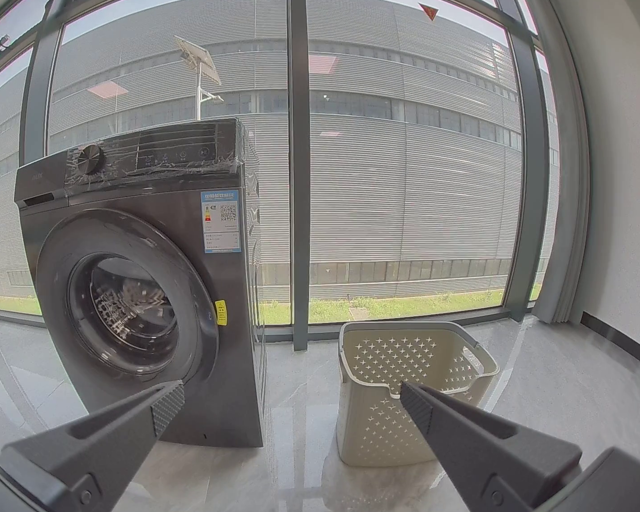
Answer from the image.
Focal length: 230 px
The 3D distance between the washing machine at (142,281) and the point at (412,289) comes to 118 centimeters.
Between the point at (283,243) and the washing machine at (142,281), the more distant from the lens is the point at (283,243).
Along the camera's viewing axis, the point at (230,336) is 42 centimeters out.
Relative to the camera, the point at (413,293) sits at a depth of 121 centimeters.
